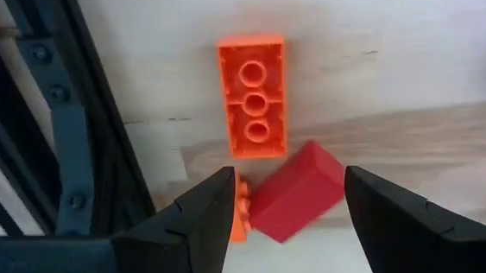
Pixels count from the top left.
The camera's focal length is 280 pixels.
Which side of the fingers is the red block at [299, 192] on, and how far over? Answer in meters.
right: 0.012 metres
How far must I translate sideways so my jaws align with the small orange block at [252, 58]? Answer in meters.
left: 0.016 metres
What forward distance along the gripper's axis separates the fingertips from the red block at [299, 192]? Answer in meters.
0.048 metres
